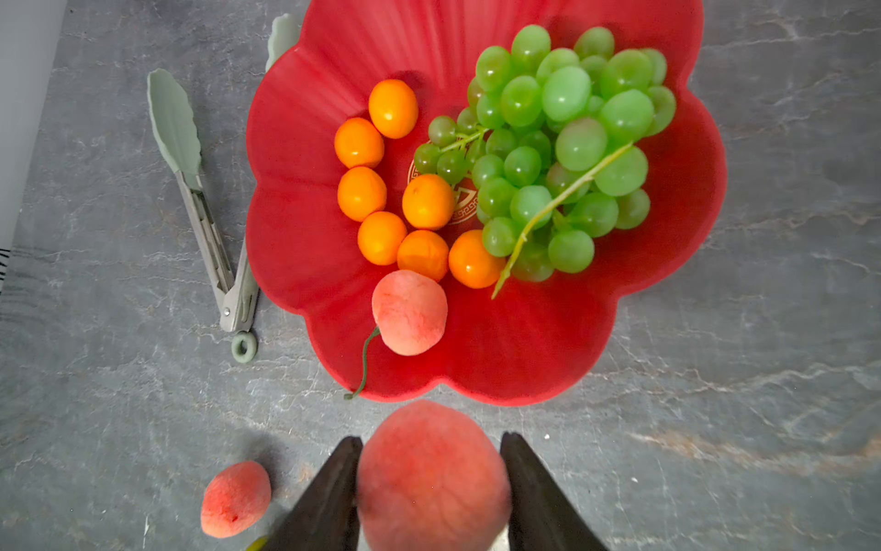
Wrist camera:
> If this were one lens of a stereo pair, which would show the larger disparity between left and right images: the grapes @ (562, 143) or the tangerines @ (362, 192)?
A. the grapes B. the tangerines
A
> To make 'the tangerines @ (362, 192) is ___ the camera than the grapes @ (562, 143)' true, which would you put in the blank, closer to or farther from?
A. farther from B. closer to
A
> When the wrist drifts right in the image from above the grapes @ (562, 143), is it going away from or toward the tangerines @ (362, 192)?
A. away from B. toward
A
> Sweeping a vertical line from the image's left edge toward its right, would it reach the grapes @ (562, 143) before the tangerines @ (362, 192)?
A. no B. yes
A
